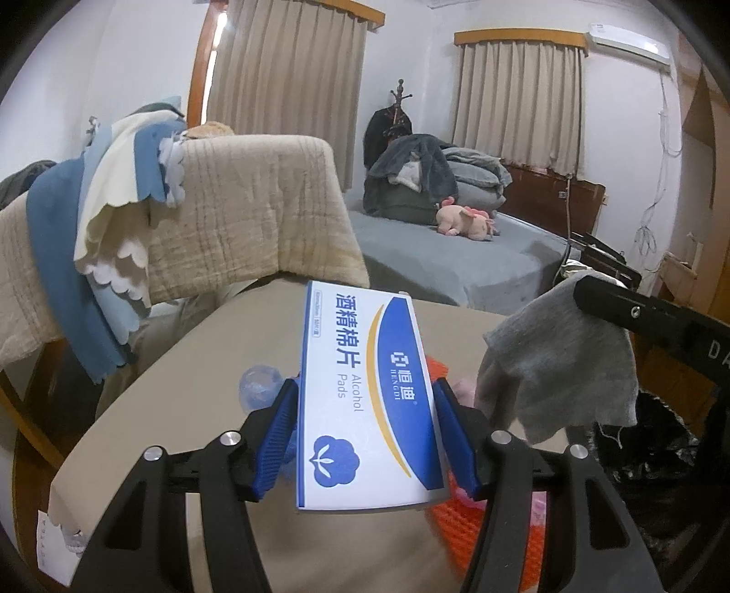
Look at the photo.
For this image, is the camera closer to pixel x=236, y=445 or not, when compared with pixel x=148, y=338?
Yes.
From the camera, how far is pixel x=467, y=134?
2349 mm.
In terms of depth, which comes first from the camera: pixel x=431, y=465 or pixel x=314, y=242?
Pixel x=431, y=465.
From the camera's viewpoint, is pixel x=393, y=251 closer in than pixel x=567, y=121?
Yes.
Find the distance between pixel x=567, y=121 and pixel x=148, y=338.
3360 mm.
